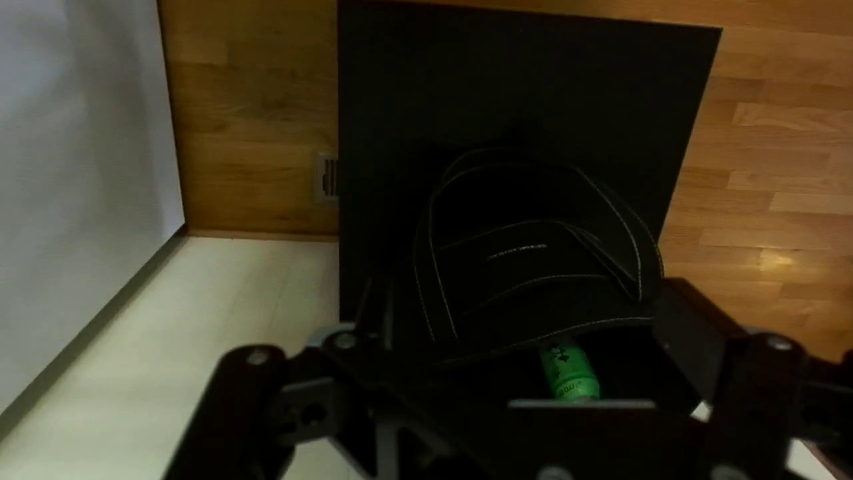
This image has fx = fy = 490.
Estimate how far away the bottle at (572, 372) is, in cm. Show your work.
True span ≈ 6.5 cm
Endpoints: (548, 382), (591, 366)
Span in the image = √((591 - 548)² + (382 - 366)²) = 46 px
Distance from the camera = focal length × true span / span in the image = 490 × 6.5 / 46 = 69.2 cm
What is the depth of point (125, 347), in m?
0.861
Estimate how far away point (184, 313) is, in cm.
96.2
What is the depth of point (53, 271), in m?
0.735
